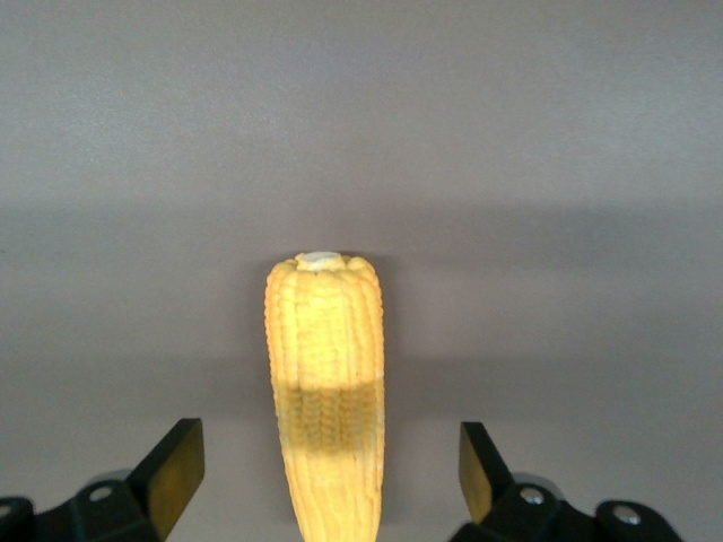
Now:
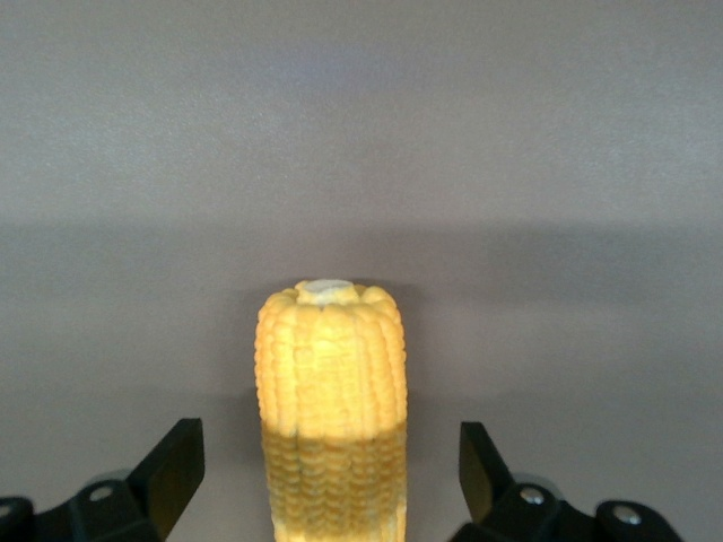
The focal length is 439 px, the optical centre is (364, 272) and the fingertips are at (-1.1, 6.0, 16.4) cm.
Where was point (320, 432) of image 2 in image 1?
[316, 368]
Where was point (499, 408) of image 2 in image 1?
[478, 365]
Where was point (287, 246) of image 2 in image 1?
[288, 225]
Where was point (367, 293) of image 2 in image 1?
[352, 261]
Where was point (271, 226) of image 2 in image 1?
[274, 209]
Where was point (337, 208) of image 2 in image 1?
[329, 193]
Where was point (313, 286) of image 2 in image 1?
[309, 256]
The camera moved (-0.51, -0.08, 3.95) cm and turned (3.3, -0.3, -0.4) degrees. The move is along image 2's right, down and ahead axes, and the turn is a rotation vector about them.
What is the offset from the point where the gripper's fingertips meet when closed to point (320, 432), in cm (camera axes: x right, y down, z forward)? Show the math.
In image 1: (316, 368)
Lens distortion: small
Corrected for the turn = (316, 368) rotated by (-3.3, 0.3, 0.4) degrees = (317, 394)
Shift in y = 394 - 432 = -38 px
Pixels from centre = 394 - 272 = 122 px
Depth = (focal length * move down - pixels from centre * move ahead) / shift = (439 * (-0.08) - 122 * 3.95) / (-38) = (-35.12 - 481.9) / (-38) = -517.02 / (-38) = 13.6 cm
Right of the camera = (x - centre x) * depth / focal length = (320 - 364) * 13.6 / 439 = -1.4 cm
Down from the camera = (y - centre y) * depth / focal length = (432 - 272) * 13.6 / 439 = 5.0 cm
From the fingertips = (right, down, depth) - fingertips = (-1.4, 5.0, 13.6) - (-1.1, 6.0, 16.4) = (-0.3, -1.0, -2.8) cm
Would the fingertips close on that exact spot? maybe
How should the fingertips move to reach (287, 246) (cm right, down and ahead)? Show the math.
In image 1: (288, 225)
Lens distortion: small
Corrected for the turn = (288, 225) rotated by (-3.3, 0.3, 0.4) degrees = (291, 250)
Shift in x = 291 - 287 = 4 px, too small to triangulate
Depth: about 16.9 cm
Right of the camera = (x - centre x) * depth / focal length = (287 - 364) * 16.9 / 439 = -3.0 cm
Down from the camera = (y - centre y) * depth / focal length = (246 - 272) * 16.9 / 439 = -1.0 cm
From the fingertips = (right, down, depth) - fingertips = (-3.0, -1.0, 16.9) - (-1.1, 6.0, 16.4) = (-1.9, -7.0, 0.5) cm
Would the fingertips close on that exact spot? no
